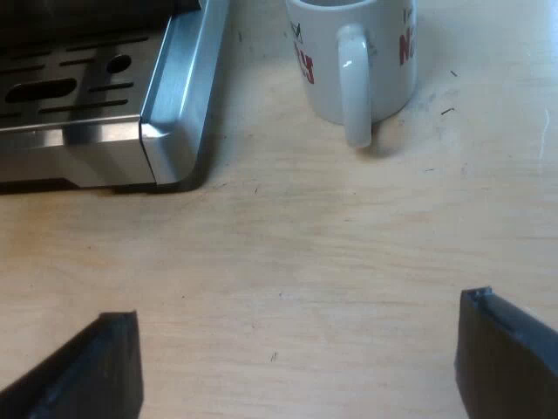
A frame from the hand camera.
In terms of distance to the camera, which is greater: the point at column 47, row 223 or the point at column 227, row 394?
point at column 47, row 223
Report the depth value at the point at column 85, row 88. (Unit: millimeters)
364
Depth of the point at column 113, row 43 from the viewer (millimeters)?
388
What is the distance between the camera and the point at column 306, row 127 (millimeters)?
381
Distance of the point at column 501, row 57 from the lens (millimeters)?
380
